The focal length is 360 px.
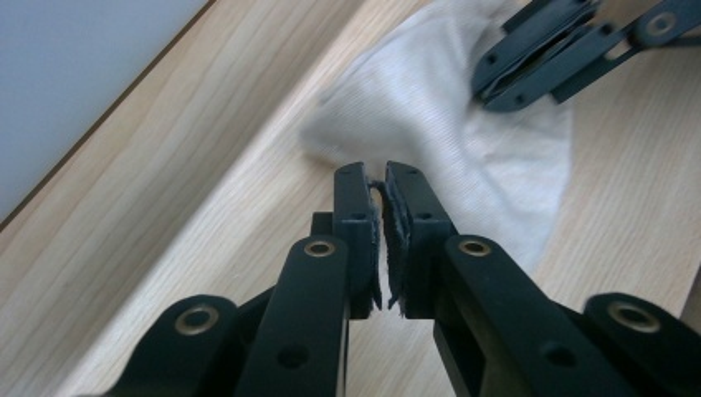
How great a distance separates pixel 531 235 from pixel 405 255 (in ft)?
0.190

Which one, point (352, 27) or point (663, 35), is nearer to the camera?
point (663, 35)

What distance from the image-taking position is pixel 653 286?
0.142 metres

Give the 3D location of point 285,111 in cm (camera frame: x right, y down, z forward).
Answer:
(-2.4, -3.2, 13.3)

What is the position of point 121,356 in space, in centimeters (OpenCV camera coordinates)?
(-7.1, 4.9, 11.1)

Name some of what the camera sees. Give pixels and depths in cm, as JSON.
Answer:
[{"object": "cloth", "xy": [462, 124], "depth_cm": 10.9}]

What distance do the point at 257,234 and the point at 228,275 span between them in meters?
0.016

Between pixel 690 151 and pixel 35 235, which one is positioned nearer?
pixel 35 235

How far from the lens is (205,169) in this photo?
125 millimetres

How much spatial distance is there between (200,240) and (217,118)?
4.4 cm

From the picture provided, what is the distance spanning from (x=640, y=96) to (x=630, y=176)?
0.038m

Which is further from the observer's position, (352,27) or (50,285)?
(352,27)

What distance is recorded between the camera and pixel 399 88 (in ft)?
0.333

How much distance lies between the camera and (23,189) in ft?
0.355

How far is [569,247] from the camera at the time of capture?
140 mm

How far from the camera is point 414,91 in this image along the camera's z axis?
0.102 m

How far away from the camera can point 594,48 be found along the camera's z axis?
101 mm

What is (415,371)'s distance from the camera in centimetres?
12.3
